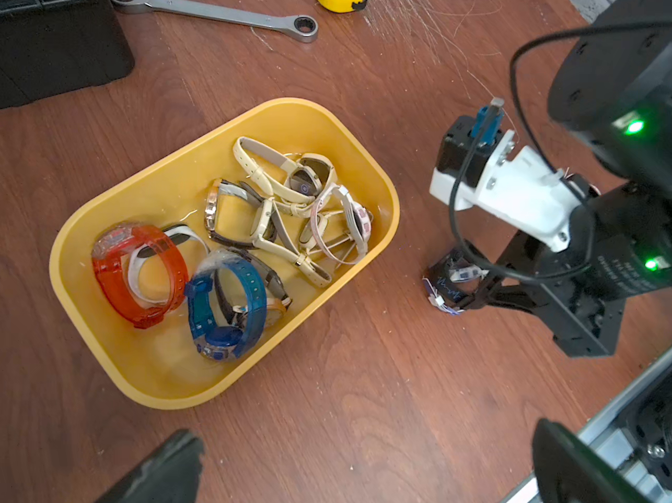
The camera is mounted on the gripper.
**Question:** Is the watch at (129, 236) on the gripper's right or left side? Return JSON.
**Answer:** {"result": "left"}

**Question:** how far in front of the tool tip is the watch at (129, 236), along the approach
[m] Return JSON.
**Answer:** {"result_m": 0.174}

